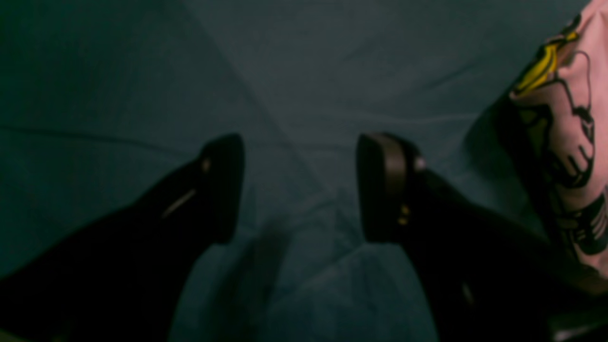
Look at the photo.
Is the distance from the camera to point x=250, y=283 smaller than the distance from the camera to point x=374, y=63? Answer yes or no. No.
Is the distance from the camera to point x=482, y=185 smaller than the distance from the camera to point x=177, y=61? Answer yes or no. No.
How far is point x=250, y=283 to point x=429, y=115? Approx. 161mm.
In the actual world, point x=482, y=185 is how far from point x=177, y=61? Approx. 206mm.
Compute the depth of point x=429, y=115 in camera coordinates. Approx. 161mm.
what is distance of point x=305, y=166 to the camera Approx. 161mm.
